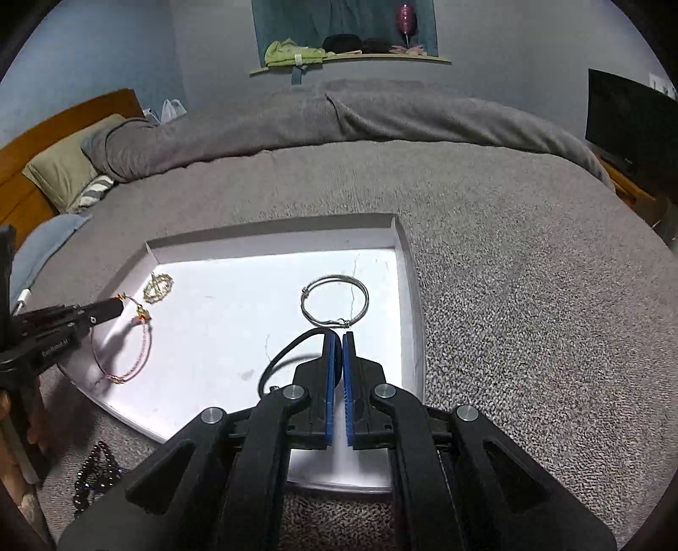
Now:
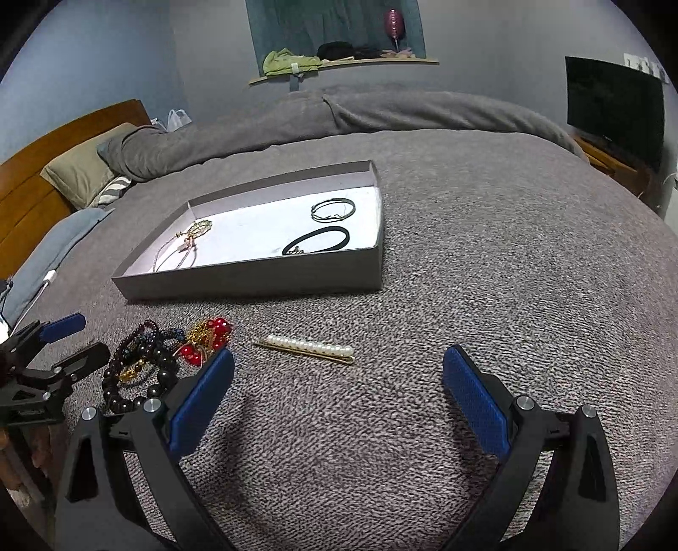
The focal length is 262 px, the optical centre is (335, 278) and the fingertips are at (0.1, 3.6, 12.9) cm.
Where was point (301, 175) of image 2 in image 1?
[294, 225]
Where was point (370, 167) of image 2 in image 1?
[393, 223]
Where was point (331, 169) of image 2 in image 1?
[335, 220]
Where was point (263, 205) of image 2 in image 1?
[242, 260]
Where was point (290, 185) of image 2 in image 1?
[279, 237]
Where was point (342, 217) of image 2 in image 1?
[349, 322]
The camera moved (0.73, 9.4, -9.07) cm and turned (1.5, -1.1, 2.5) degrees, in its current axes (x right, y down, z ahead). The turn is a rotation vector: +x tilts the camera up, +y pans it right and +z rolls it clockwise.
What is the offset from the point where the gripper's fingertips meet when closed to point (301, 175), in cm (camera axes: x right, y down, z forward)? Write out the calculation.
In image 1: (294, 225)
Lens distortion: too large to triangulate
Depth by eye ≈ 31.9 cm
Right of the camera ≈ -4.4 cm
Down from the camera ≈ -13.3 cm
Offset = (right, down, depth) - fingertips = (-4.4, -13.3, 31.9) - (0.1, 3.6, 12.9) = (-4.5, -16.9, 19.0) cm
Would closing now pinch that exact spot? no
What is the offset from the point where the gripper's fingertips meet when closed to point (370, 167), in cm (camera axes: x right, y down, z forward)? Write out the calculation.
In image 1: (393, 223)
Lens distortion: too large to triangulate
Depth by eye ≈ 29.9 cm
Right of the camera ≈ 4.3 cm
Down from the camera ≈ -13.6 cm
Offset = (right, down, depth) - fingertips = (4.3, -13.6, 29.9) - (0.1, 3.6, 12.9) = (4.2, -17.2, 17.0) cm
Would closing now pinch that exact spot? no
